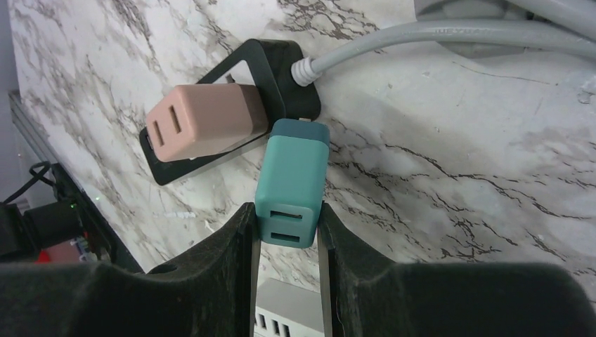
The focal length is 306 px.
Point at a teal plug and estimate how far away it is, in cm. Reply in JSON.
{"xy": [290, 183], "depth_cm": 11.9}
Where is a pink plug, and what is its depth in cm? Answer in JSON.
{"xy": [204, 130], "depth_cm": 12.8}
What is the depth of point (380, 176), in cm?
16.5
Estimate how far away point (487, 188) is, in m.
0.136
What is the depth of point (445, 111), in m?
0.138
